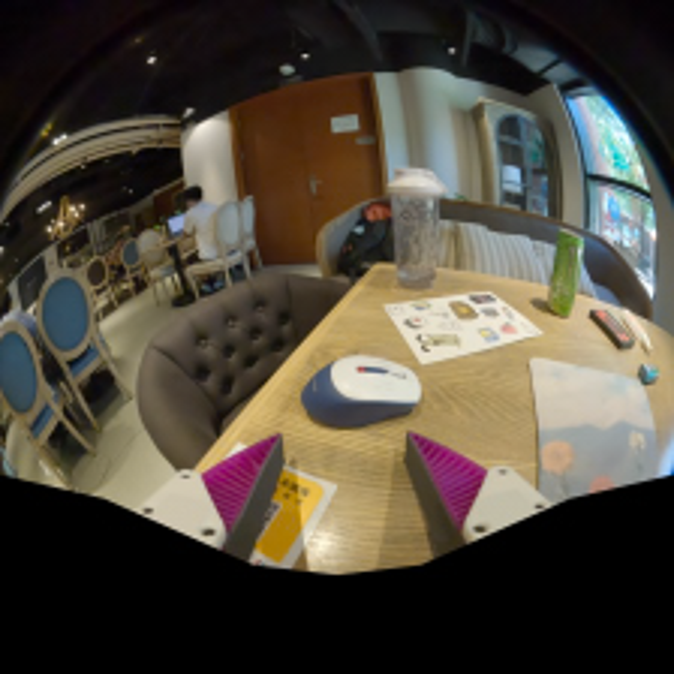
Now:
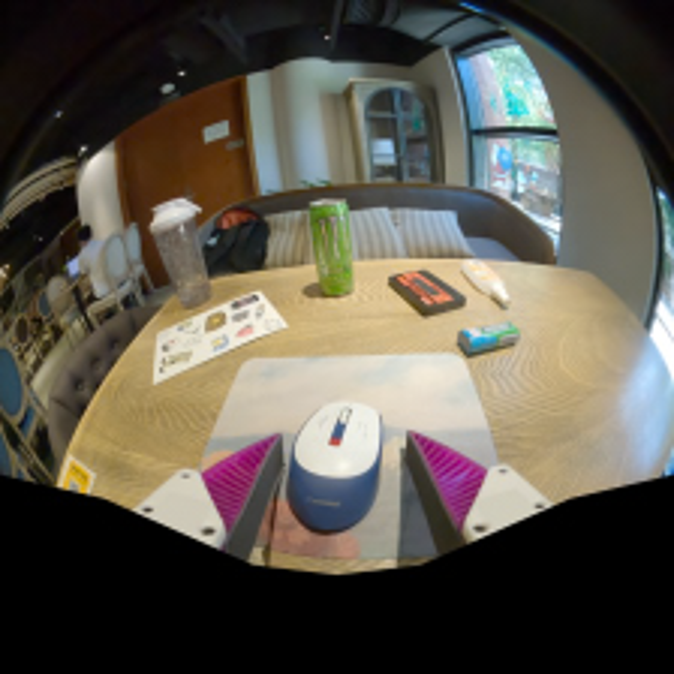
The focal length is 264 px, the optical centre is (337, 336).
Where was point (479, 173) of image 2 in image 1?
[593, 218]
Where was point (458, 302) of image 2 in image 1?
[632, 342]
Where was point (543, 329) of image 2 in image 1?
[663, 374]
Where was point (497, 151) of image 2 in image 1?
[608, 201]
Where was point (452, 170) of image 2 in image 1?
[570, 209]
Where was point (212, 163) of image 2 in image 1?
[340, 155]
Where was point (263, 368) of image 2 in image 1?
[548, 368]
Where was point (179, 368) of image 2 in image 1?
[451, 351]
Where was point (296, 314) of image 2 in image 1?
[542, 324]
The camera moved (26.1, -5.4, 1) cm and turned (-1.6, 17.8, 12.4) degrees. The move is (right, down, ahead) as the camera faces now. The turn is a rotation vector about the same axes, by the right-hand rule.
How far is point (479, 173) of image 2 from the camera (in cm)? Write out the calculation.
Match in image 1: (593, 218)
Lens distortion: too large to triangulate
Depth by eye ≈ 166.9 cm
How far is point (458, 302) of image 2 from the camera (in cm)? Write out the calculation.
Match in image 1: (632, 342)
Lens distortion: too large to triangulate
Depth by eye ≈ 35.7 cm
